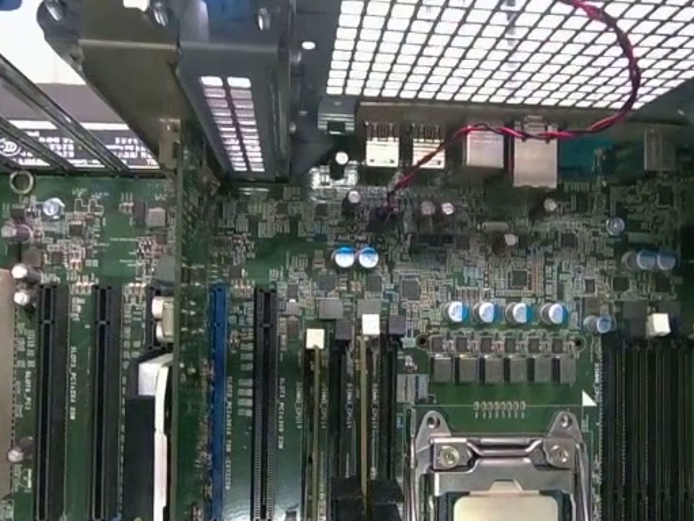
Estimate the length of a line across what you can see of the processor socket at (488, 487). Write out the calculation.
Real span ≈ 7.4 cm
Opposite edges: (409, 487), (590, 489)
Apparent span = √((590 - 409)² + (489 - 487)²) = 181 px
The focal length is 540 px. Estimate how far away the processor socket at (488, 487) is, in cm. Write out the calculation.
Depth = focal length × real span / apparent span = 540 × 7.4 / 181 = 22.1 cm
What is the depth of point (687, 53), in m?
0.148
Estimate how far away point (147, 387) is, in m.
0.148
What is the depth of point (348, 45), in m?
0.146
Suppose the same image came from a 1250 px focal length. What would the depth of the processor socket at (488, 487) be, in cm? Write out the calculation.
Depth = focal length × real span / apparent span = 1250 × 7.4 / 181 = 51.1 cm
